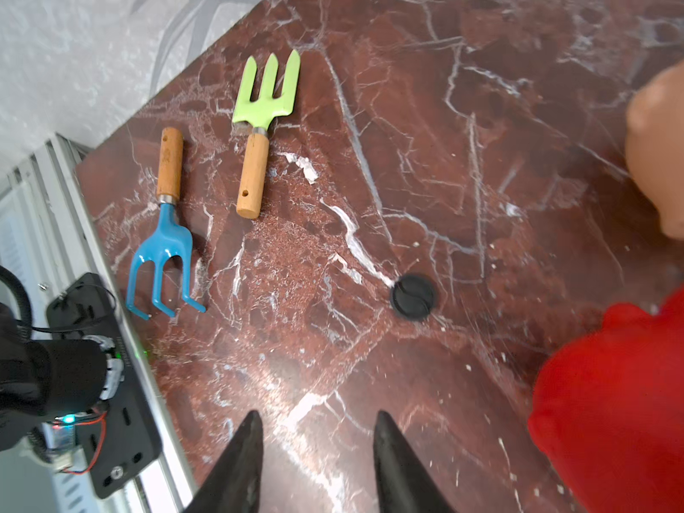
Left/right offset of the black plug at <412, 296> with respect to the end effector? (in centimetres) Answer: Looks like 7.8 cm right.
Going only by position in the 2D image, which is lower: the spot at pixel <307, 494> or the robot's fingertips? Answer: In the 2D image, the spot at pixel <307, 494> appears lower than the robot's fingertips.
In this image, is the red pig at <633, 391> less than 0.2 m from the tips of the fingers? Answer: Yes.
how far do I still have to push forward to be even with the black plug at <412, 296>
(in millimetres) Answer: 136 mm in the pointing direction.
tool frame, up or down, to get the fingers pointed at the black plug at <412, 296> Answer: Move down.
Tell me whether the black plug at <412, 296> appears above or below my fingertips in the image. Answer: In the image, the black plug at <412, 296> is above the fingertips.
